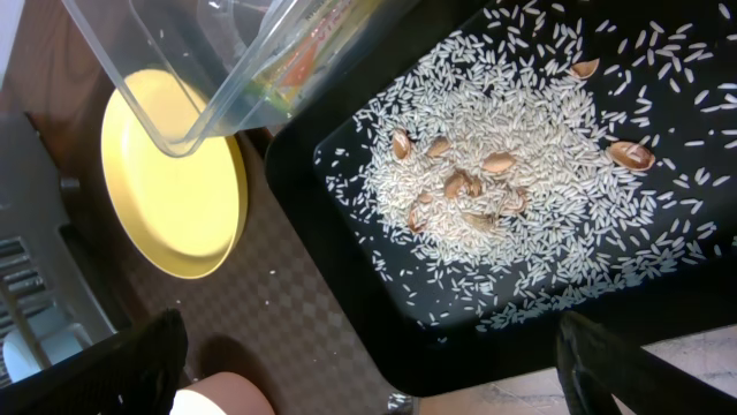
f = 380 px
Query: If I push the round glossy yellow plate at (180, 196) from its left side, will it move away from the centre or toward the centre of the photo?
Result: Toward the centre
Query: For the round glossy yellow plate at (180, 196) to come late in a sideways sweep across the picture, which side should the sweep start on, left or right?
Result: Right
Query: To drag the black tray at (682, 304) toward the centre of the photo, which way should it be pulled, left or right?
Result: Left
